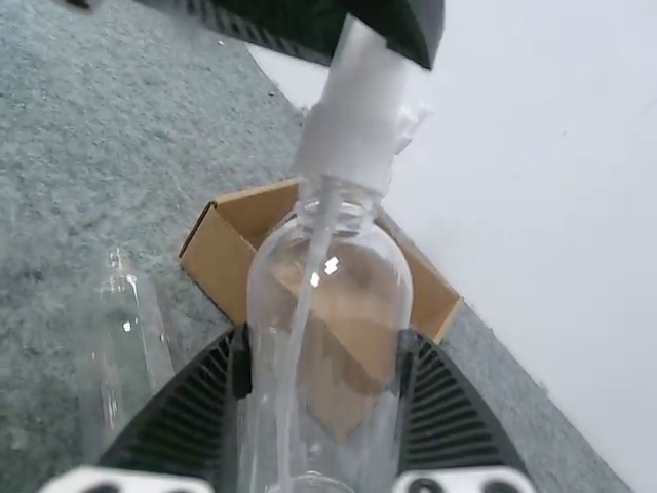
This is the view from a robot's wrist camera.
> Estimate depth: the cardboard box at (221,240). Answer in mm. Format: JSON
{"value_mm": 261}
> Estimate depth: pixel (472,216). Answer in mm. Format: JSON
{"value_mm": 473}
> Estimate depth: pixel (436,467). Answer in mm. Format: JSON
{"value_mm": 84}
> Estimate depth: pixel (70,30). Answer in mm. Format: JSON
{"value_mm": 396}
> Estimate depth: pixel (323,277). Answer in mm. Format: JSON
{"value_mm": 118}
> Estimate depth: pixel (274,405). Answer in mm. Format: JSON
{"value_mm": 127}
